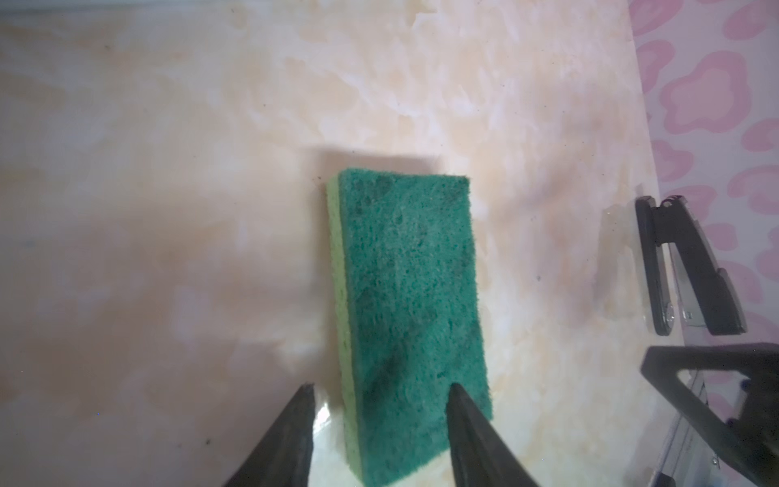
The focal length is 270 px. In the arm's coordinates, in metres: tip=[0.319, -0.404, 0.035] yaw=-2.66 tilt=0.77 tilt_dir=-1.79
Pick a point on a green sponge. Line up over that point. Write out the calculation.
Green sponge: at (401, 237)
Going straight down, the gripper lands at: (366, 393)
Gap right in the picture ≈ 0.016 m
Gap up in the picture ≈ 0.055 m
Picture right, in the arm's axes = (cos(yaw), sin(yaw)) = (cos(-2.66), sin(-2.66)) = (-0.886, -0.463)
Picture up, in the arm's axes = (-sin(yaw), cos(yaw)) = (0.463, -0.886)
Move = gap right × picture right + gap up × picture up = 0.016 × (-0.886, -0.463) + 0.055 × (0.463, -0.886) = (0.011, -0.056) m
Target = tip + move = (0.319, -0.404) + (0.011, -0.056) = (0.330, -0.460) m
Length of the move = √(0.011² + (-0.056)²) = 0.057 m
Lined up to begin with (within 0.02 m)? 0.057 ≥ 0.02, so no
